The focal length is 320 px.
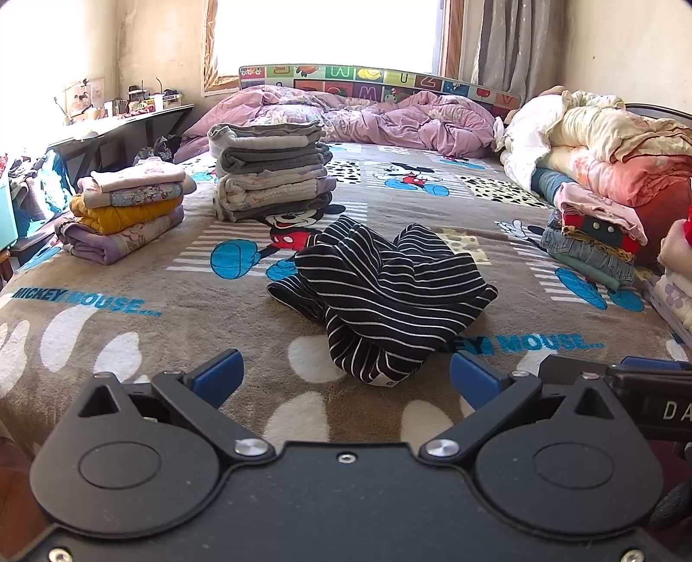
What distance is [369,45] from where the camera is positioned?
159.5 cm

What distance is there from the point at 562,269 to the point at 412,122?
4.186 feet

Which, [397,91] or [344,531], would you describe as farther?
[397,91]

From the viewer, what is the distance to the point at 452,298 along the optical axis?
0.318m

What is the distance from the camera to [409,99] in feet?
5.367

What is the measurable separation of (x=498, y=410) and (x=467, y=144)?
1.603 m

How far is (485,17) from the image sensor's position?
1.319 metres

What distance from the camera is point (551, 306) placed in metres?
0.432

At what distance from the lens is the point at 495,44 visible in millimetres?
1406

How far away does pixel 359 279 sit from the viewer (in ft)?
0.976

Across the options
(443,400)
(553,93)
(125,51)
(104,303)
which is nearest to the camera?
(443,400)

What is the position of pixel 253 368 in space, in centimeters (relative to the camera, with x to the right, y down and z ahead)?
(-9.6, 9.1, 31.1)

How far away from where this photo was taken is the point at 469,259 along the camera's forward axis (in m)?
0.345

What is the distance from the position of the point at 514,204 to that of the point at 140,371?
3.217 feet

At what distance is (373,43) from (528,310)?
1896mm

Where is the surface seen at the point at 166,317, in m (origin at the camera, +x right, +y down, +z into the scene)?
(-0.226, 0.048, 0.357)

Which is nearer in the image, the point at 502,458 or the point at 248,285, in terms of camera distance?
the point at 502,458

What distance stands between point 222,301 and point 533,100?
1.591 meters

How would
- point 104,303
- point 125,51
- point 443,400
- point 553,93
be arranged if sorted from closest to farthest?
point 443,400
point 104,303
point 553,93
point 125,51

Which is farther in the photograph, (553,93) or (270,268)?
(553,93)

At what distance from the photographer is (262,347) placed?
33.6cm

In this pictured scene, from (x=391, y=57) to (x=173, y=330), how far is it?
1.989m

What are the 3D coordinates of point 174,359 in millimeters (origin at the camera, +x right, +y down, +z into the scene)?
(-186, 86, 304)
